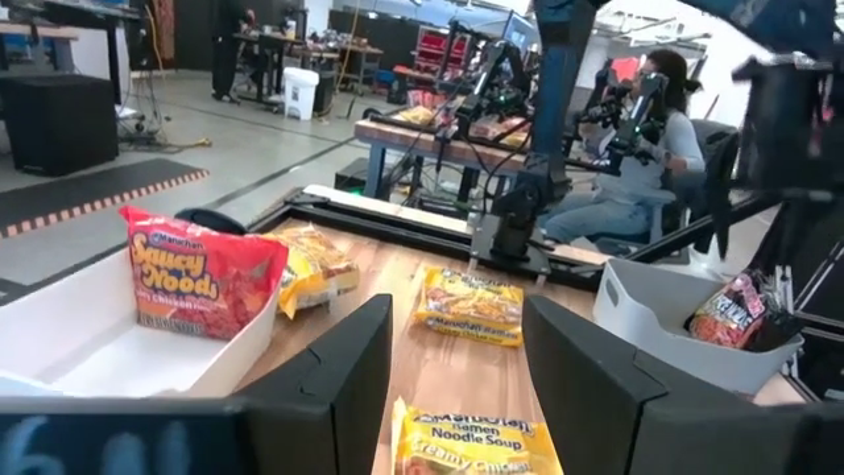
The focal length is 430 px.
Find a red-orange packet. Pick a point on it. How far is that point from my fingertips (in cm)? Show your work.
Where the fingertips would meet: at (464, 315), depth ≈ 11.0 cm
Red-orange packet: at (206, 272), depth ≈ 37.0 cm
Ahead = object depth − fingertip depth = 37.0 − 11.0 = 26.0 cm
Right of the fingertips ≈ -20.0 cm
Down from the fingertips ≈ 0.8 cm
Distance = √(ahead² + right² + down²) = √(26.0² + (-20.0)² + 0.8²) = 32.8 cm
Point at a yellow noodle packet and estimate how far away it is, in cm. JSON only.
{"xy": [321, 271], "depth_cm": 45.2}
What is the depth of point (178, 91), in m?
5.494
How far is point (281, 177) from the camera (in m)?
3.591
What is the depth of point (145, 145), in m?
3.695
